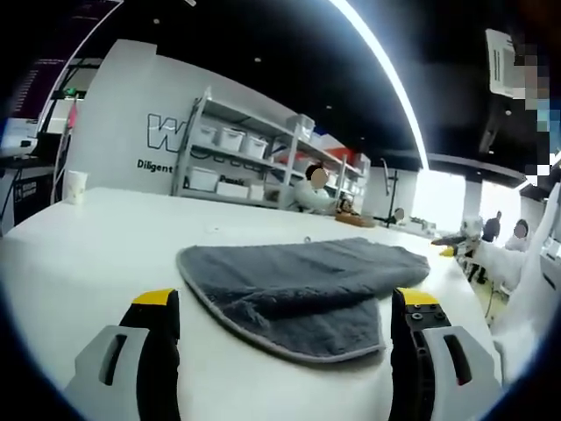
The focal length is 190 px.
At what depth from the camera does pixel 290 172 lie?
274.7 centimetres

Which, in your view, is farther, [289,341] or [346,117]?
[346,117]

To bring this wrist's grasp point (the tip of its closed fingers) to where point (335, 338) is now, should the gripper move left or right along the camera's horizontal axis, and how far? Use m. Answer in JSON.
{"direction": "right", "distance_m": 0.047}

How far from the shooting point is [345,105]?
303.3 cm

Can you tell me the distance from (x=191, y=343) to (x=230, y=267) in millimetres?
145

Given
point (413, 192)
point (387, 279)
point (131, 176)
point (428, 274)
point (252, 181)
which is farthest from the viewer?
point (413, 192)

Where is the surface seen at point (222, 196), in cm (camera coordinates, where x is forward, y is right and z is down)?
(228.1, -79.0, -18.4)

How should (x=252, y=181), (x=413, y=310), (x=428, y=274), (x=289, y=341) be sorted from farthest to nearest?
(x=252, y=181) → (x=428, y=274) → (x=289, y=341) → (x=413, y=310)

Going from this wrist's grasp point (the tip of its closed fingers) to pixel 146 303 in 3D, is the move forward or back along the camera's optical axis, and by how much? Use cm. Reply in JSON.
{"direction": "back", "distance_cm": 5.7}

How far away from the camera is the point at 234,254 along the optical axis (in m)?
0.289

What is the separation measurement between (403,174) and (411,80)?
4410 millimetres

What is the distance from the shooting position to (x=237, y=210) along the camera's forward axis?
2.825 feet

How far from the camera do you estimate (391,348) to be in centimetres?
11.5

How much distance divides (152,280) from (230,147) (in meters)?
2.165

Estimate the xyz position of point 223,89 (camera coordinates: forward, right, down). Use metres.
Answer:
(2.378, -0.967, -1.920)

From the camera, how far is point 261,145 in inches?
93.64

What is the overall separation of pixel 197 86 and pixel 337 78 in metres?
2.110

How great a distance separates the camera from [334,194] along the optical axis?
13.983 ft

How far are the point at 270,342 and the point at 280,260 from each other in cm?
20.1

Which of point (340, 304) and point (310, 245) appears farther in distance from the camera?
point (310, 245)

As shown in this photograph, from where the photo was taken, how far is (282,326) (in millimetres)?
140

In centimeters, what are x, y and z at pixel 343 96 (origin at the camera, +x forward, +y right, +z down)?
(271.7, 103.9, -201.4)

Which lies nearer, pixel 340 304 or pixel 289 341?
pixel 289 341

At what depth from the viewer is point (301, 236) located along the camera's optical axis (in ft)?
1.908

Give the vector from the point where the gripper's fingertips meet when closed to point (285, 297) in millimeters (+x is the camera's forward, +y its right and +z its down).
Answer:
(34, 4, 30)

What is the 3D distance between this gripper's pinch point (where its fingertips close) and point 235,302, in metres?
0.062

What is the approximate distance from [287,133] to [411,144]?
11.810 ft
